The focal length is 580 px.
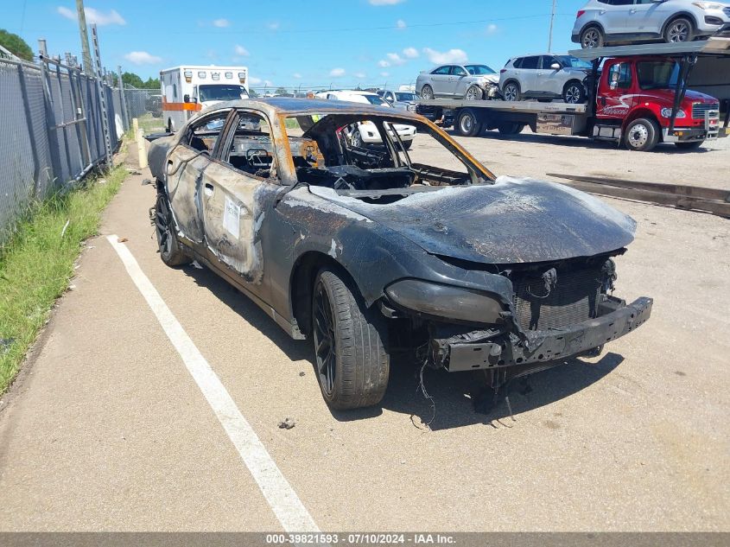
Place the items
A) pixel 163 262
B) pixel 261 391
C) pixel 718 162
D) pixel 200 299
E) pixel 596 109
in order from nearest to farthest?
pixel 261 391, pixel 200 299, pixel 163 262, pixel 718 162, pixel 596 109

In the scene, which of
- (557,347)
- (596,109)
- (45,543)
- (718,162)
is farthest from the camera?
(596,109)

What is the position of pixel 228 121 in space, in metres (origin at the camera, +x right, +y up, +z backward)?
(-1.12, 1.25, -4.79)

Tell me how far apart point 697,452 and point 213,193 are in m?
3.67

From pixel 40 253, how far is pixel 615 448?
19.3ft

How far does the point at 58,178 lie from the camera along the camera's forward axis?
933 cm

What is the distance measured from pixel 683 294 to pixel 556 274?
305 centimetres

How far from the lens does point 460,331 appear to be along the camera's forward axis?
2.89m

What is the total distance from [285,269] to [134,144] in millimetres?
20521

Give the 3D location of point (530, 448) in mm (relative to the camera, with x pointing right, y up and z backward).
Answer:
(875, -926, -3086)

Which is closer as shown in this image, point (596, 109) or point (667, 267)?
point (667, 267)

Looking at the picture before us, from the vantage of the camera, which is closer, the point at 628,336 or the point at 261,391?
the point at 261,391

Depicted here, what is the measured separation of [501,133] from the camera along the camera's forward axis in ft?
77.5

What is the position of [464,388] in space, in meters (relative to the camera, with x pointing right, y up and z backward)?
(0.63, -0.73, -3.68)

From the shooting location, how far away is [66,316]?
493cm

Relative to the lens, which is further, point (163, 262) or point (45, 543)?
point (163, 262)

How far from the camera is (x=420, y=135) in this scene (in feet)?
76.0

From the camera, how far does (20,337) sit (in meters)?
4.40

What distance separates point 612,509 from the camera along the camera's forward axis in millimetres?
2627

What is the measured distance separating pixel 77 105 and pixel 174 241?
26.2 feet

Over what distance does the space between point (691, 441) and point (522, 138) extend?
21.0 metres

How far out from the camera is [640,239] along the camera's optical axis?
729 centimetres

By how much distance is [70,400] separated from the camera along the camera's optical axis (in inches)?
140
